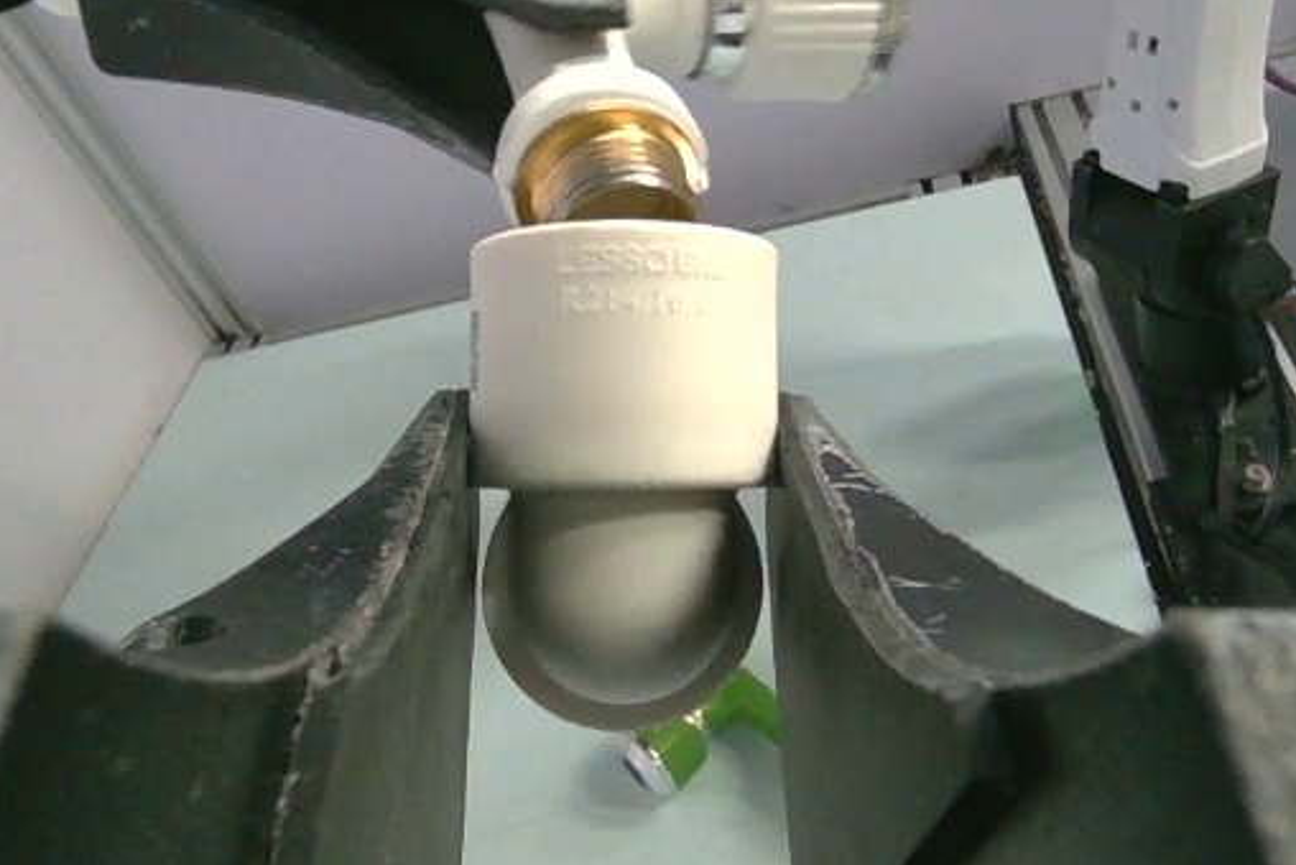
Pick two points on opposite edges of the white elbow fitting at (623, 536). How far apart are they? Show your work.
True span ≈ 5.7 cm
Edges: (623, 223), (623, 728)
Span in pixels = 728 − 223 = 505 px
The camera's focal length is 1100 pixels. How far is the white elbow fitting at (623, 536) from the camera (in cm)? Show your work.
Distance = focal length × true span ÷ span in pixels = 1100 × 5.7 ÷ 505 = 12.4 cm
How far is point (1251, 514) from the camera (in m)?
0.506
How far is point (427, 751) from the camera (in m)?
0.091
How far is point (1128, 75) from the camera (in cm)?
48.4
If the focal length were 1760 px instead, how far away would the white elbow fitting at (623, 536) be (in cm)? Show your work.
Distance = focal length × true span ÷ span in pixels = 1760 × 5.7 ÷ 505 = 19.9 cm
